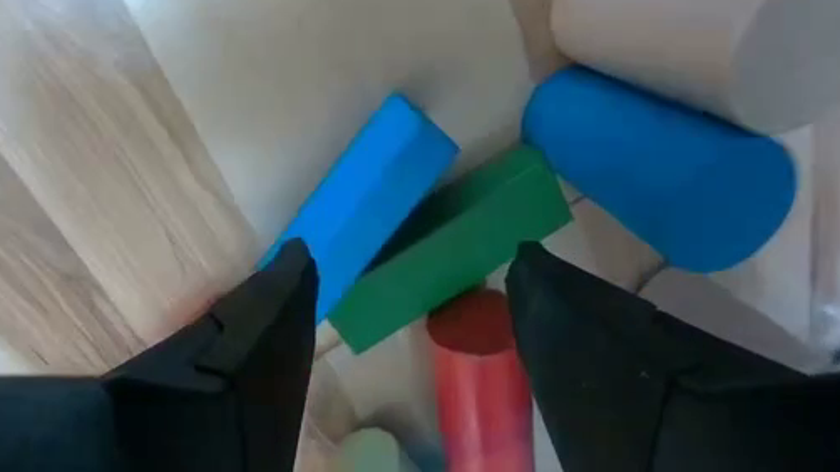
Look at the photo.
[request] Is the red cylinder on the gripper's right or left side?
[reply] Right.
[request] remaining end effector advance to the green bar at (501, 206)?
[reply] ~1.4 inches.
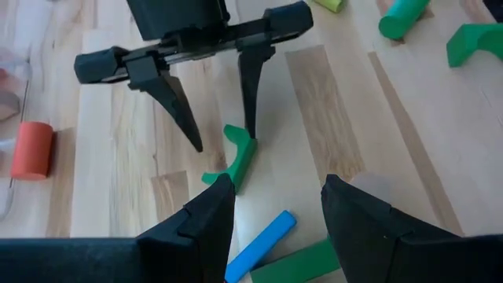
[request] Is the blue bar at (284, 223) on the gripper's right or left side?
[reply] Right.
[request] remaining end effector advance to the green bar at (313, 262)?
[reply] ~2.6 inches.
